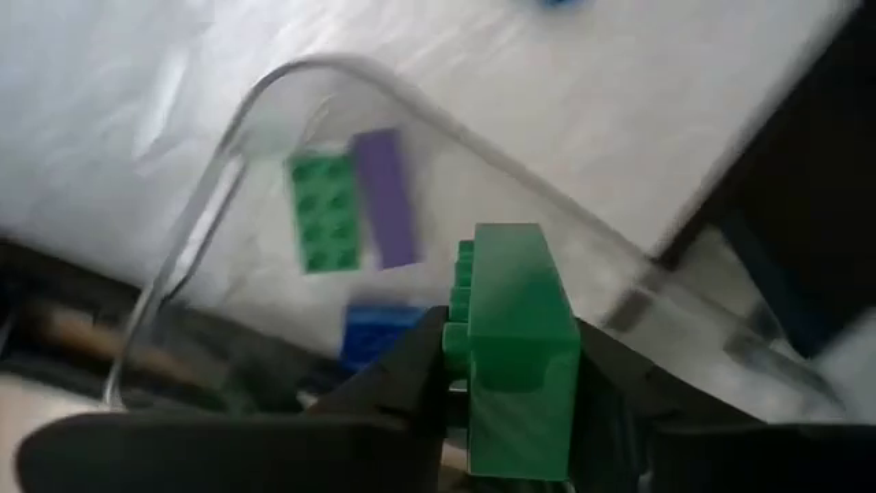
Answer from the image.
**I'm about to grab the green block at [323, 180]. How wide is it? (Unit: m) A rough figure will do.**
0.03 m

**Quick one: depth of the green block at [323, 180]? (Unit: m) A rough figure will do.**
0.22 m

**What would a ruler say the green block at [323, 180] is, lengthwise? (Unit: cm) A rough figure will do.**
6 cm

